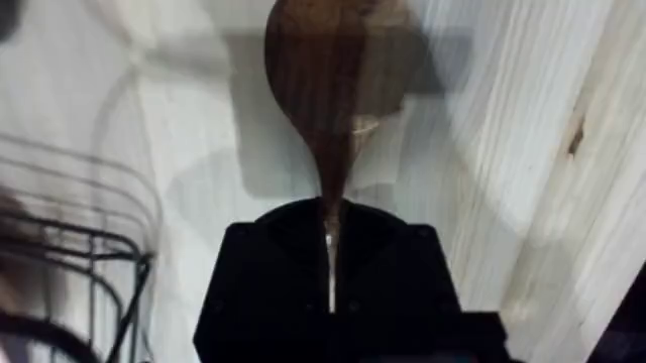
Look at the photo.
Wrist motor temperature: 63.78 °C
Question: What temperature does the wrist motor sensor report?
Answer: 63.78 °C

Question: Please tell me the depth of point 437,53 as seen from the camera. Give it in mm. Leave out the unit.
Answer: 183

Question: depth of point 560,199
Give it in mm. Leave out the unit.
Answer: 222

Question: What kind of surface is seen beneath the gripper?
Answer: It is a pale wooden surface with visible grain.

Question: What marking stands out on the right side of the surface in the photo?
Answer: A small dark knot or blemish

Question: What depth would a depth sensor at the camera report for the light wooden table near 525,151? Give it in mm. Leave out the unit.
Answer: 207

Question: distance camera point 76,249
Give it in mm. Leave out the unit.
Answer: 238

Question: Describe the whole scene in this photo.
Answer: A black gripper reaches in from the bottom, with a brown, spoon-shaped object extending upward from between its jaws. Beneath it is a pale, grained surface with soft shadows. On the left is part of a black wire rack or basket, and parts of the image are blurry.

